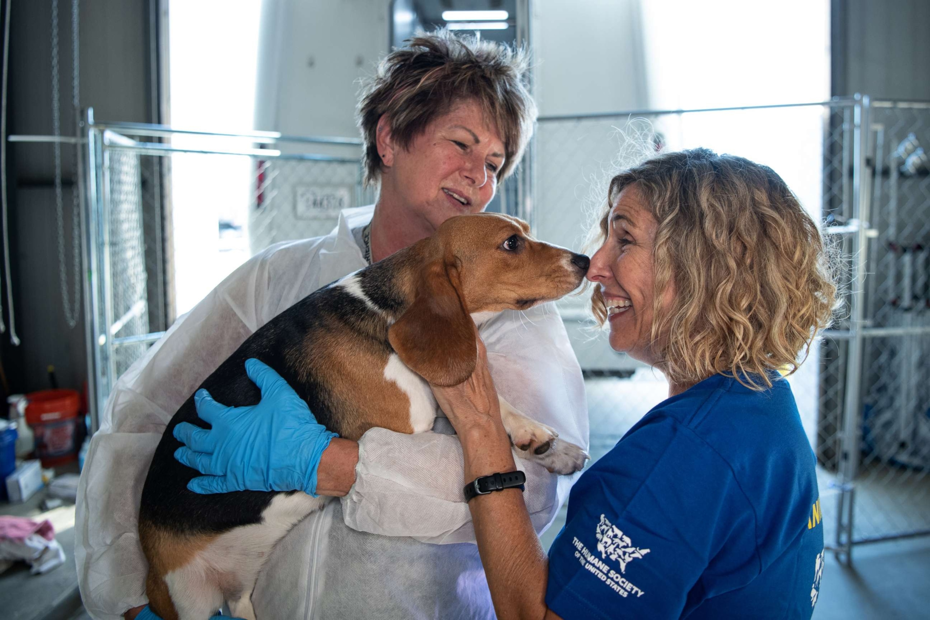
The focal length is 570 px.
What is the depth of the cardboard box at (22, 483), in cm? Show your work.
Edge pixels: (23, 461), (23, 501)
Real size ≈ 29.2 cm
Size in the image = 501 - 461 = 40 px
Depth = focal length × real size / size in the image = 570 × 29.2 / 40 = 416.1 cm
